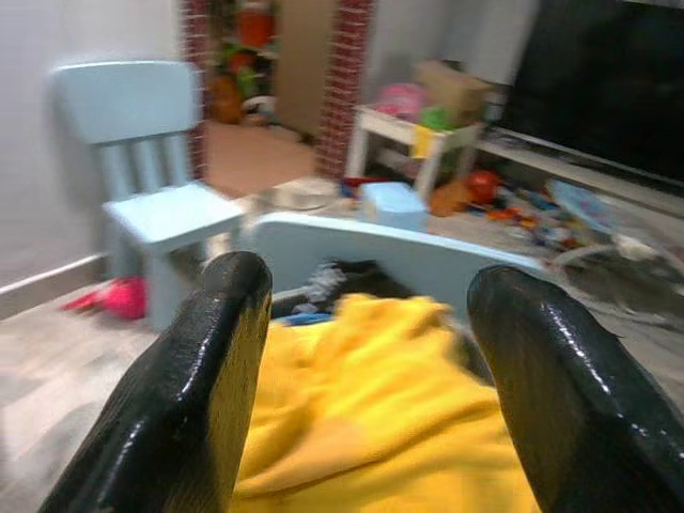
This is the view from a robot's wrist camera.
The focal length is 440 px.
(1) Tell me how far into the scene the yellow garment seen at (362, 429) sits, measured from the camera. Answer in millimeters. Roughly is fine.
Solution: It's 264 mm away.
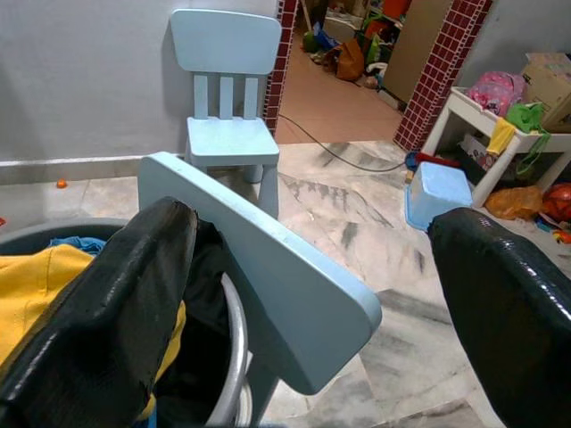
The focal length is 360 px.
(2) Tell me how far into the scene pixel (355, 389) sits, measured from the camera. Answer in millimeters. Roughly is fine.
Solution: It's 947 mm away.
